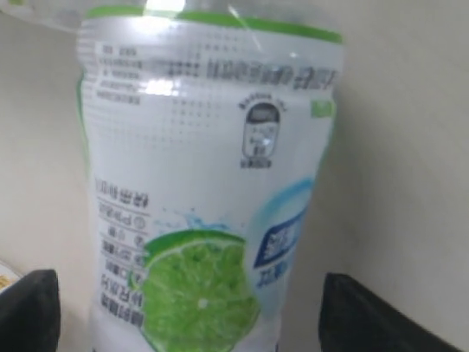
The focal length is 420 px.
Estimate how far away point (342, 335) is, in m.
0.105
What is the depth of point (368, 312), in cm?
9.4
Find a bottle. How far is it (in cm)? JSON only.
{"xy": [208, 108], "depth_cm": 8.6}
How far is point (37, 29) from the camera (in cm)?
16.9
